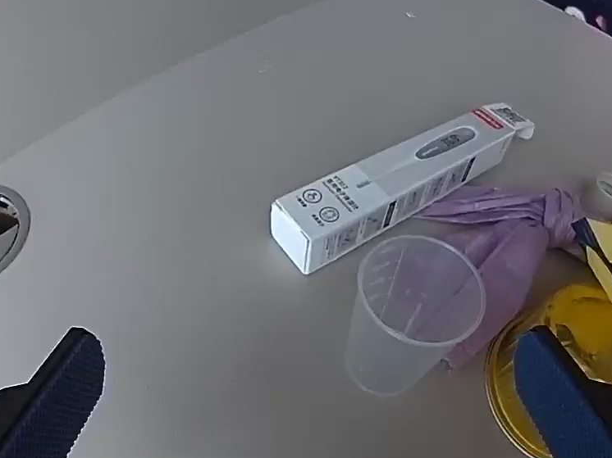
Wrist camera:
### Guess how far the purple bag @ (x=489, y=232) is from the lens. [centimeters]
about 24.0 centimeters

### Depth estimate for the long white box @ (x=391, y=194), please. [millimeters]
about 224 millimeters

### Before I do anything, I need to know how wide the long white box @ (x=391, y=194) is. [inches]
about 1.3 inches

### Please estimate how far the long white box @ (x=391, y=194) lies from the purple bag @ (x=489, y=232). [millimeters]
about 57 millimeters

